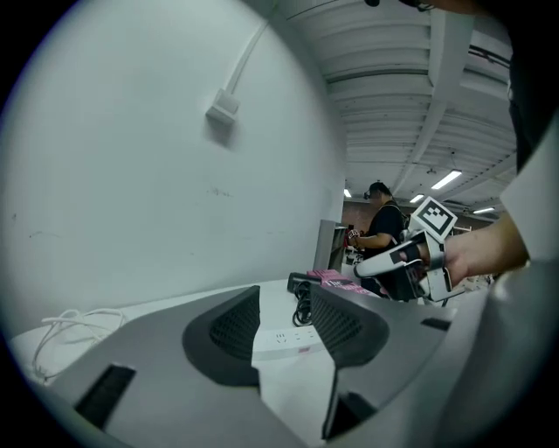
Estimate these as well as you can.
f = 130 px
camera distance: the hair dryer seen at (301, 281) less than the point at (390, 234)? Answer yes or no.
Yes
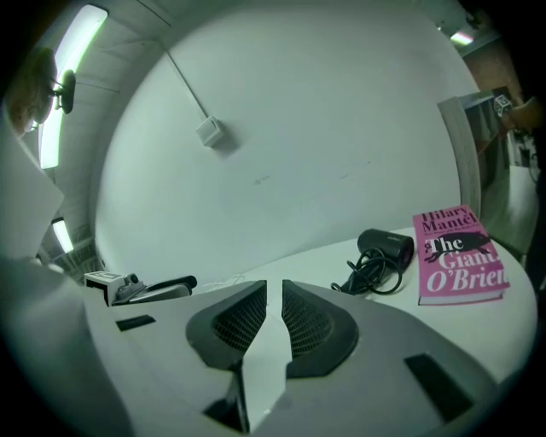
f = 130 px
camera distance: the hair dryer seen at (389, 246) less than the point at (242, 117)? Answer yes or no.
Yes
